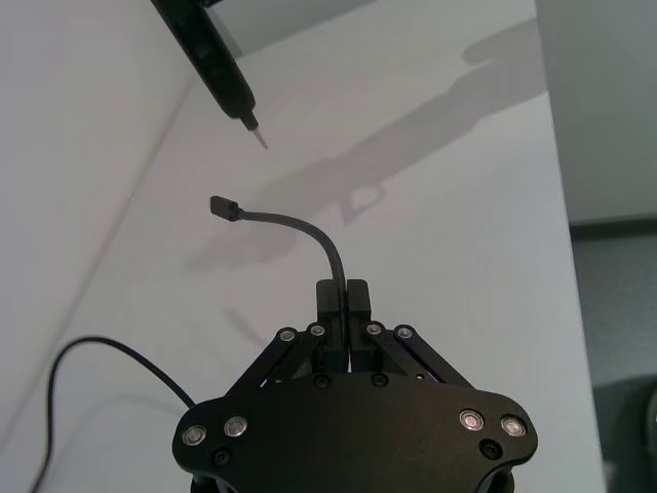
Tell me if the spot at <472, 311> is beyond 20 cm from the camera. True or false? True.
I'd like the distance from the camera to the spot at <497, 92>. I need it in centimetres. About 39.1 cm.
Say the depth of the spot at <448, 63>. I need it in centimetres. About 45.4 cm.
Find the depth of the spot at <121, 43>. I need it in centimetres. About 63.6 cm.
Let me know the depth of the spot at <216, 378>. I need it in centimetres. About 31.7 cm.
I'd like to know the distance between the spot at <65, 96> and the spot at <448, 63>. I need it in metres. About 0.495 m.
